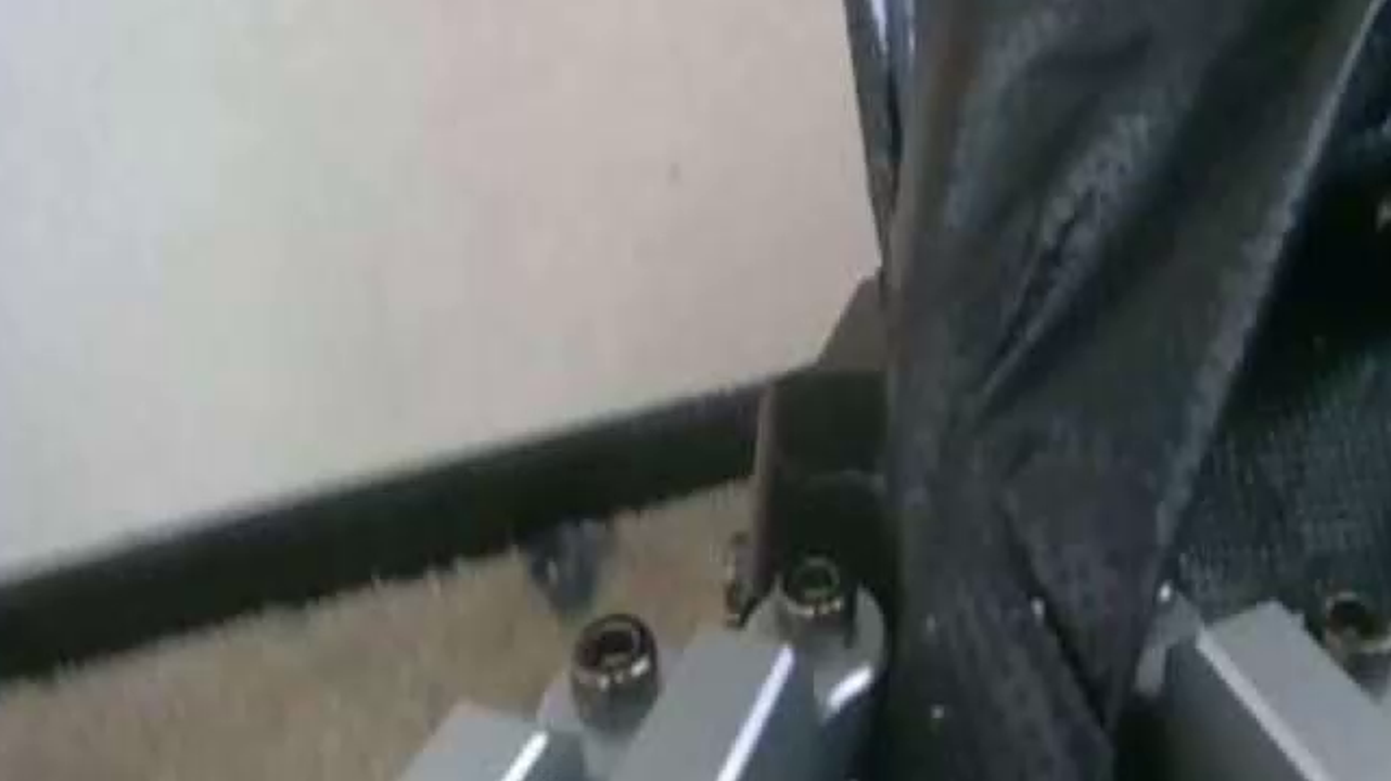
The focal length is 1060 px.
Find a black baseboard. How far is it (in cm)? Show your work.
Pixel: (396, 528)
Endpoints: (266, 508), (292, 604)
Apparent size = √((292 - 266)² + (604 - 508)²) = 99 px
Physical size ≈ 4.6 cm
Depth = focal length × physical size / apparent size = 1060 × 4.6 / 99 = 49.3 cm
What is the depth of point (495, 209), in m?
0.471
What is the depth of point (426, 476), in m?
0.531
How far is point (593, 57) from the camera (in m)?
0.450
